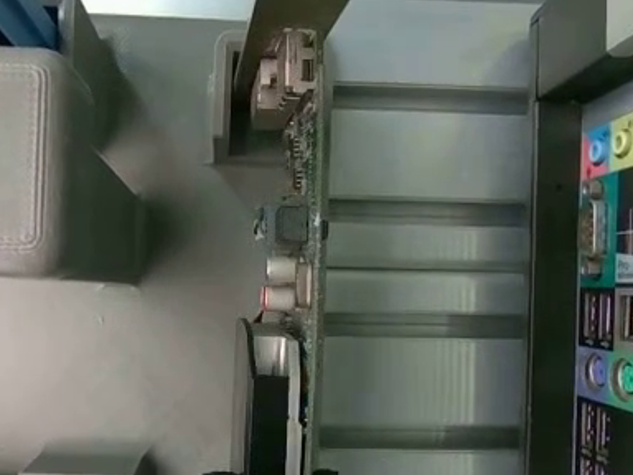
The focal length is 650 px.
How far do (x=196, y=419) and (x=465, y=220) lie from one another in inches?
4.60

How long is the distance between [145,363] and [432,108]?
13.4cm

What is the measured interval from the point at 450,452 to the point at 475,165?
0.334ft

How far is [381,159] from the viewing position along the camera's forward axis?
235mm

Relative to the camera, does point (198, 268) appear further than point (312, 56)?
Yes

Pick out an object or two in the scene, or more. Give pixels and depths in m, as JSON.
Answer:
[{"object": "gpu", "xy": [272, 403], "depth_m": 0.138}, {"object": "grey holder", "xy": [96, 469], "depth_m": 0.191}]

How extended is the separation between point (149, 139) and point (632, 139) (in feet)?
0.486

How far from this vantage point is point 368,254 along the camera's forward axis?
0.761 feet

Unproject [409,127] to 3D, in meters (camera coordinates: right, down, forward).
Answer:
(0.032, -0.038, 0.237)

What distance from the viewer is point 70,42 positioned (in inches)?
7.03

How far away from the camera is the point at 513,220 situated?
9.39 inches

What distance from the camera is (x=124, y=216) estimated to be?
6.41 inches

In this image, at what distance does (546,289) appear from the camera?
0.220 meters

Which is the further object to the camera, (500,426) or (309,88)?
(500,426)

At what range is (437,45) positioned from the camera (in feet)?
0.785

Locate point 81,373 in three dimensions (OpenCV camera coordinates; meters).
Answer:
(-0.079, 0.046, 0.209)

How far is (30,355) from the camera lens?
207mm
